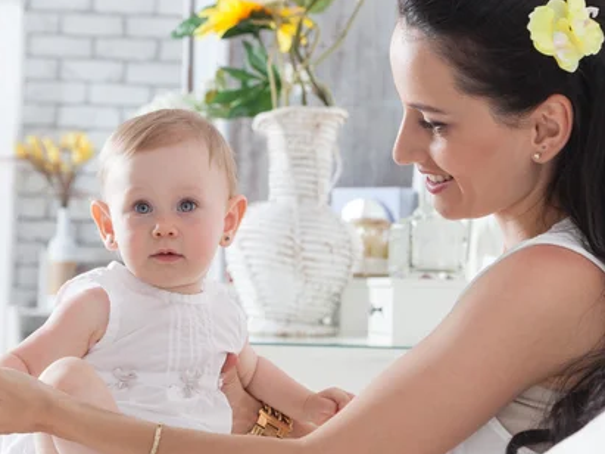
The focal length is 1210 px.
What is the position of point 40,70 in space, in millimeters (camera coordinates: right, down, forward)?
(-1233, -738, 5665)

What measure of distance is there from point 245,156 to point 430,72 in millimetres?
2284

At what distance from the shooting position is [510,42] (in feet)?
4.30

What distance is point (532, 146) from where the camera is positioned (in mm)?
1332

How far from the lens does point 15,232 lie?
18.3 ft

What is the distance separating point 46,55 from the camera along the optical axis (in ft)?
18.6

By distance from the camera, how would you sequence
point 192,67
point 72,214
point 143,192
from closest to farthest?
1. point 143,192
2. point 192,67
3. point 72,214

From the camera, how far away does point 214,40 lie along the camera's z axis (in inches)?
153

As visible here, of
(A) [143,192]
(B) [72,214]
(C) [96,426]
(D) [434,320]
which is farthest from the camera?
(B) [72,214]

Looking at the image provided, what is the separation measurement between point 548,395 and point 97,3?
4.77m

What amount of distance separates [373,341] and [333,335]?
192 mm

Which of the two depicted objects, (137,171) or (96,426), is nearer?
(96,426)

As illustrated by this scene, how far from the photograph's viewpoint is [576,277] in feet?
4.10

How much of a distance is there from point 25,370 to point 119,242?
9.0 inches

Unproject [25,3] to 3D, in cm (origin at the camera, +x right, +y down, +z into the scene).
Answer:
(-131, -105, 568)

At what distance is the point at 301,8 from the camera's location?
9.07 feet

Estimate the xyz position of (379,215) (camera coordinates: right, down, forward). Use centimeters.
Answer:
(20, -3, 317)

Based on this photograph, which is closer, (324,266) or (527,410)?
(527,410)

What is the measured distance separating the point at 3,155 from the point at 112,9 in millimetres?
1000

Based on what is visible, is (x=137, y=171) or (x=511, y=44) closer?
(x=511, y=44)

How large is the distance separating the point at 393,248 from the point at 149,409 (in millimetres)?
1497

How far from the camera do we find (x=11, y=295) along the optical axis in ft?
18.2

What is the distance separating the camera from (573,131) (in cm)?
133
